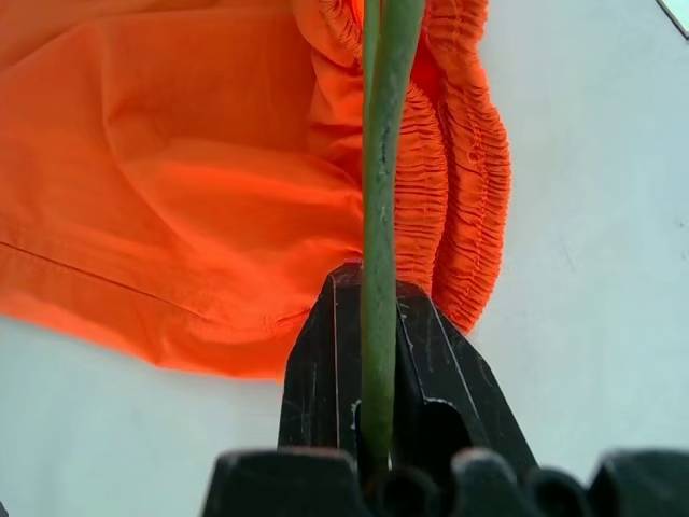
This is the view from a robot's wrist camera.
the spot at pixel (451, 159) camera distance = 4.5 inches
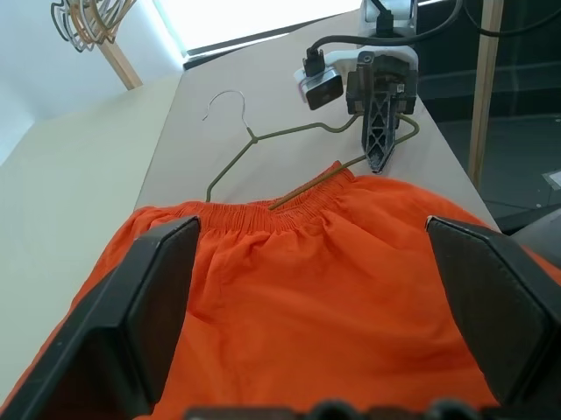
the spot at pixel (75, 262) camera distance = 16.6 inches
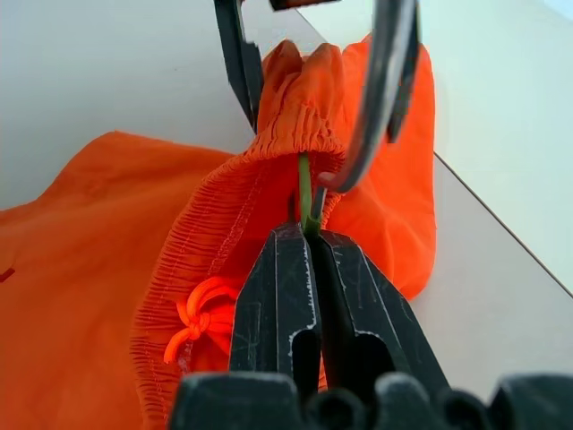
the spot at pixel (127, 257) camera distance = 8.6 inches
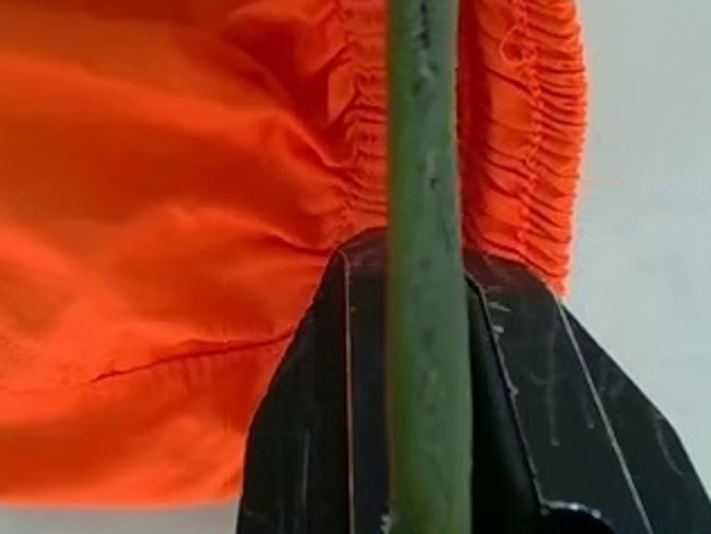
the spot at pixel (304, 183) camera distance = 4.8 inches
